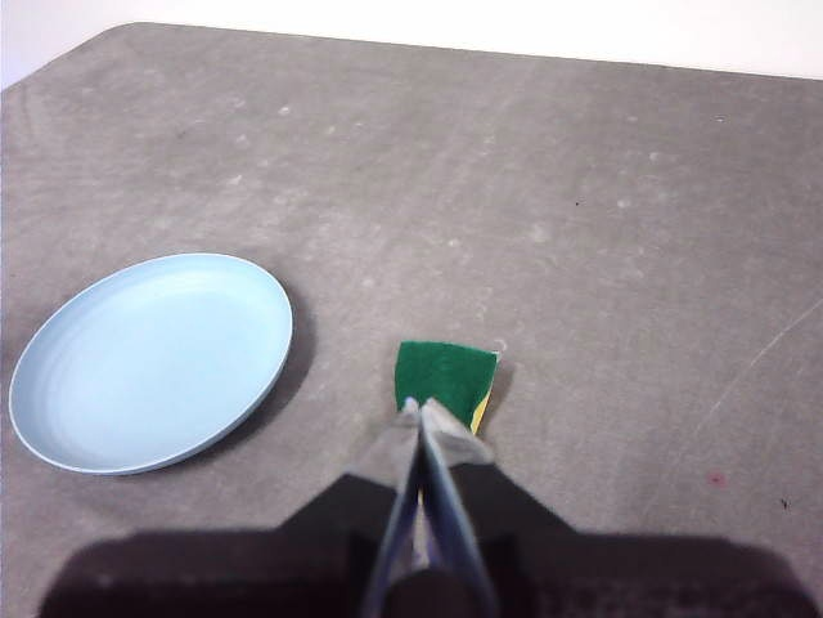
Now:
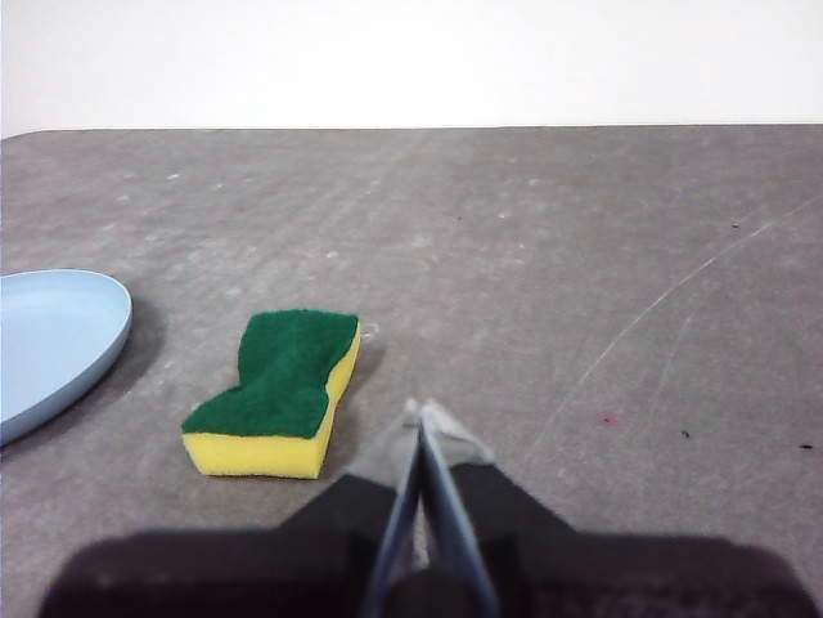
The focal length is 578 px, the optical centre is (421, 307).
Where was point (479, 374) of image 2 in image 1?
[601, 412]
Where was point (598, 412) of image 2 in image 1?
[709, 470]
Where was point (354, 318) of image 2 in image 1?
[493, 356]
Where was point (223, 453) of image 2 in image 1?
hidden
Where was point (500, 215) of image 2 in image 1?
[620, 204]
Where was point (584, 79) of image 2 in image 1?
[721, 19]
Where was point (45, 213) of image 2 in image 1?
[171, 153]
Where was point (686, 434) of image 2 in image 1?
[784, 504]
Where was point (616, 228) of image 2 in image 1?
[739, 237]
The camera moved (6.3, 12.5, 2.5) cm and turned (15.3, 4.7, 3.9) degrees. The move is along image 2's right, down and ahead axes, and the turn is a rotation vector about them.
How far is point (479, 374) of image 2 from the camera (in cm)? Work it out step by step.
Same point in image 1: (601, 412)
Lens distortion: small
Corrected for the turn = (601, 412) rotated by (-15.3, -4.7, -3.9) degrees = (576, 567)
Shift in y = 567 - 374 = 193 px
Pixels from centre = 567 - 307 = 260 px
Depth = (focal length * move down - pixels from centre * move ahead) / shift = (578 * 12.5 - 260 * 2.5) / 193 = (7225 - 650) / 193 = 6575 / 193 = 34.1 cm
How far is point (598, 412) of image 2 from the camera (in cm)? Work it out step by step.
Same point in image 1: (709, 470)
Lens distortion: small
Corrected for the turn = (709, 470) rotated by (-15.3, -4.7, -3.9) degrees = (697, 623)
Shift in y = 623 - 412 = 211 px
Pixels from centre = 623 - 307 = 316 px
Depth = (focal length * move down - pixels from centre * move ahead) / shift = (578 * 12.5 - 316 * 2.5) / 211 = (7225 - 790) / 211 = 6435 / 211 = 30.5 cm
